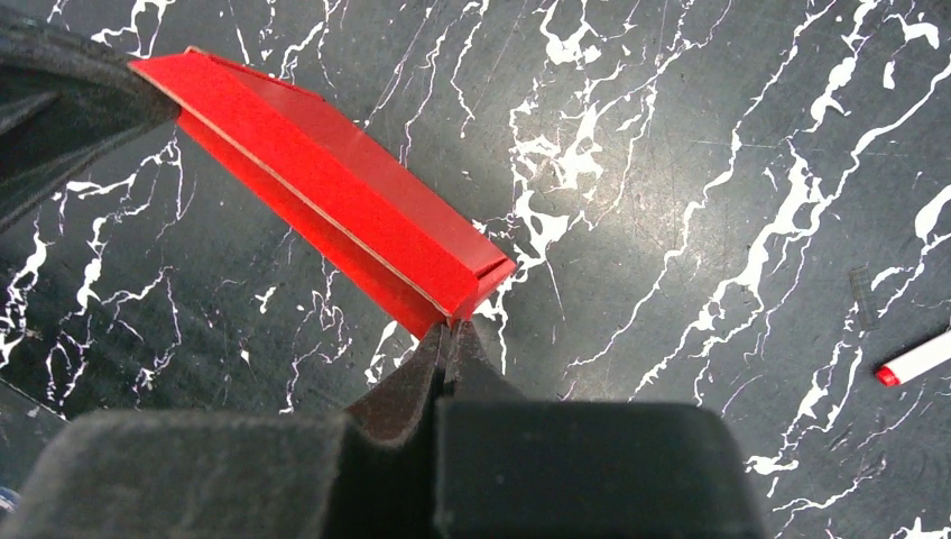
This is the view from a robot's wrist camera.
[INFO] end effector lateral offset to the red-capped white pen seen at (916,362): right 0.210m
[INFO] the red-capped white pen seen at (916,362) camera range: 0.220m
